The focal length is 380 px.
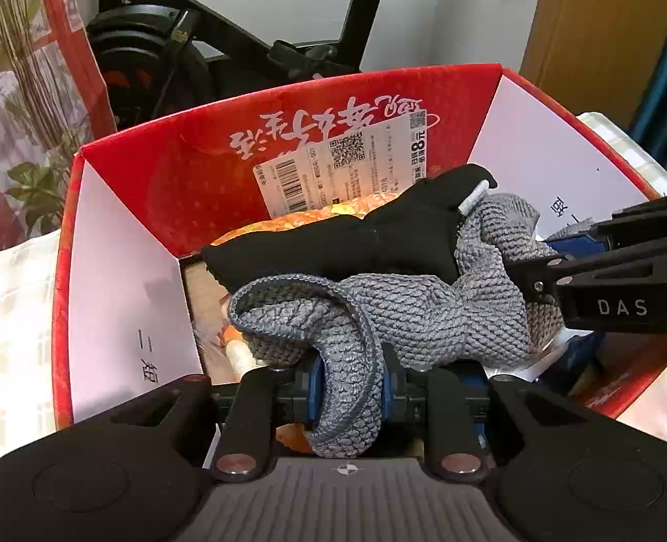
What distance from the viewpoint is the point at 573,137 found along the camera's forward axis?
8.14 inches

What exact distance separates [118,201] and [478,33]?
0.919 m

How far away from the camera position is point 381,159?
0.272 meters

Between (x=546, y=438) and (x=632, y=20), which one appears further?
(x=632, y=20)

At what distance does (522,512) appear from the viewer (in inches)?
1.76

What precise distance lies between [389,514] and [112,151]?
0.725 ft

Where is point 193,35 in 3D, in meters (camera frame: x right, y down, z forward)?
(-0.328, -0.535, 0.715)

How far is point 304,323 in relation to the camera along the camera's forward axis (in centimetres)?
13.1

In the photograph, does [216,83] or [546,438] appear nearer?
[546,438]

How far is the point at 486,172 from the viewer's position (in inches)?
8.81

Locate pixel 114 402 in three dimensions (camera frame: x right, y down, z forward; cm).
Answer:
(-8.6, 5.2, 12.5)

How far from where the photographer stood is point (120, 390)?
0.133 m

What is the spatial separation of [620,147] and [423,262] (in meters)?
0.455

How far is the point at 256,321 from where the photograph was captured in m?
0.132

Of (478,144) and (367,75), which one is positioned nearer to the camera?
(367,75)

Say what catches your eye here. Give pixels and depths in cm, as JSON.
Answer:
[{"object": "red box", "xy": [116, 243], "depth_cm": 18.7}]

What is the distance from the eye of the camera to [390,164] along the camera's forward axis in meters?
0.280

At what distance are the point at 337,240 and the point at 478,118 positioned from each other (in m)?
0.185
